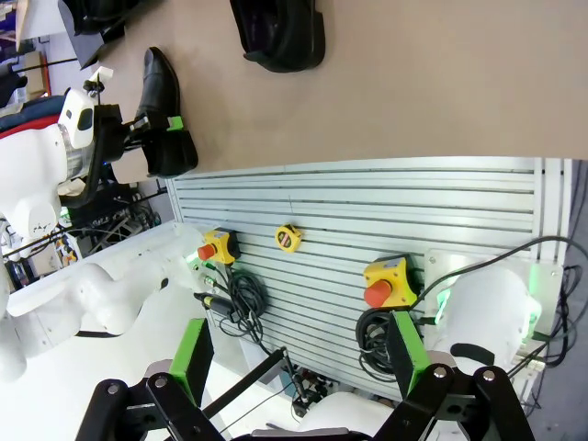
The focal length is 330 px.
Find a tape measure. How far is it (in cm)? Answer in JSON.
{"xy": [288, 238], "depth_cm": 72.8}
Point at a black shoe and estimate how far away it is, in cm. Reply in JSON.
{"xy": [160, 98], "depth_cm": 56.3}
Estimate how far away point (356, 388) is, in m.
0.84
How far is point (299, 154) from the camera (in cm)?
47.5
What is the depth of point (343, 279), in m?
0.70
